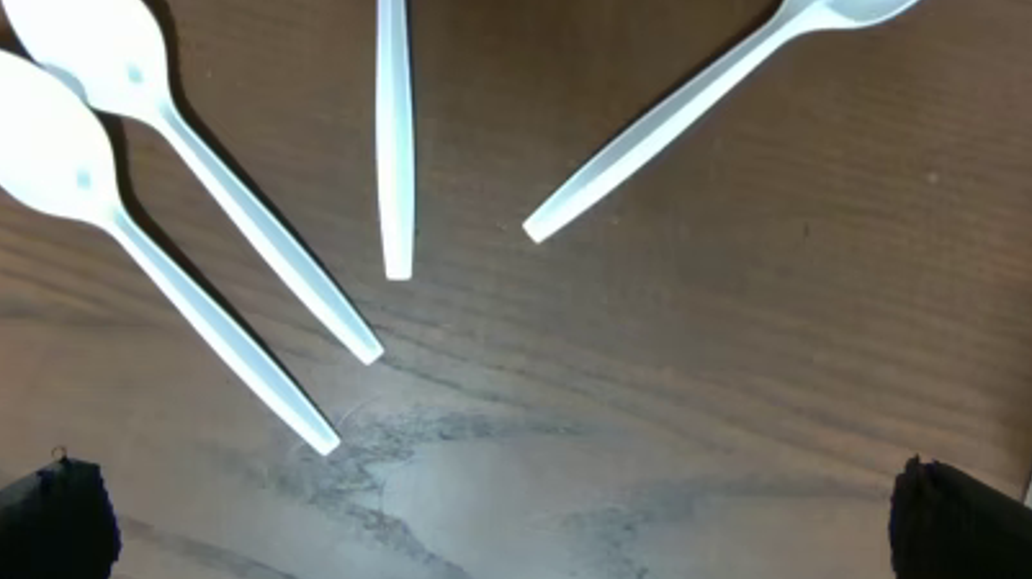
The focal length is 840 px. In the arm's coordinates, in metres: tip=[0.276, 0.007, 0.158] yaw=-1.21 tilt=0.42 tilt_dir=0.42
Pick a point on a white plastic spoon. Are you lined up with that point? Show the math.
White plastic spoon: pixel (81, 19)
Going straight down, the gripper lands at: (500, 301)
Error right in the image ≈ -0.130 m
Error up in the image ≈ 0.086 m
Image right, in the arm's axes = (cos(yaw), sin(yaw)) = (cos(-1.21), sin(-1.21)) = (0.353, -0.936)
Image up, in the arm's axes = (-sin(yaw), cos(yaw)) = (0.936, 0.353)
Move = error right · image right + error up · image up = -0.130 · (0.353, -0.936) + 0.086 · (0.936, 0.353) = (0.035, 0.152) m
New position = tip + move = (0.276, 0.007) + (0.035, 0.152) = (0.311, 0.159) m
Distance to move = √(0.035² + 0.152²) = 0.156 m
Lined up (within 0.02 m)? 0.156 ≥ 0.02, so no
